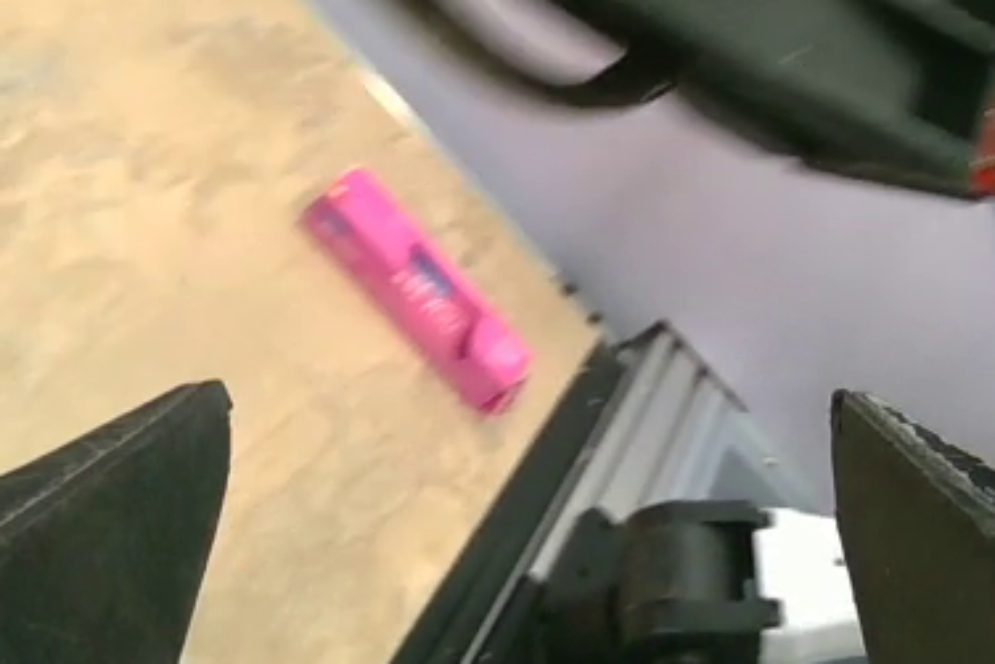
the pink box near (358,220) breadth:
4.8 centimetres
